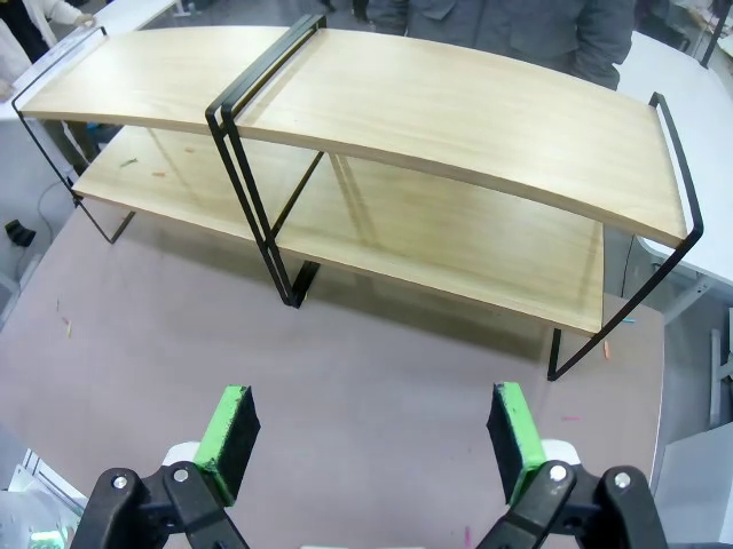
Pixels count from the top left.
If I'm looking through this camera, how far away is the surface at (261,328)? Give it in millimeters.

607 mm.

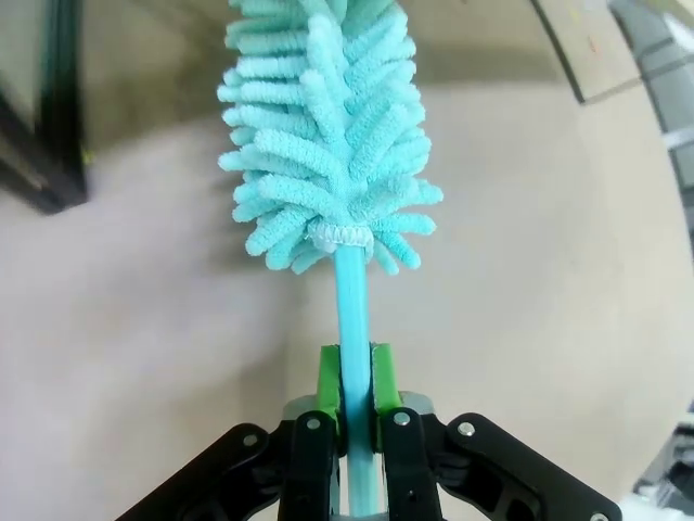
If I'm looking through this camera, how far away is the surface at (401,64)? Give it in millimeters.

128 mm.

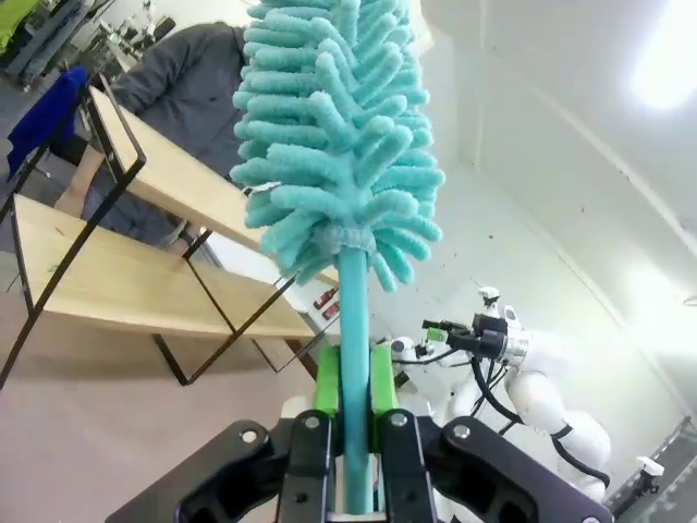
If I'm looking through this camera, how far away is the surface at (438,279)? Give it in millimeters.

3553 mm.

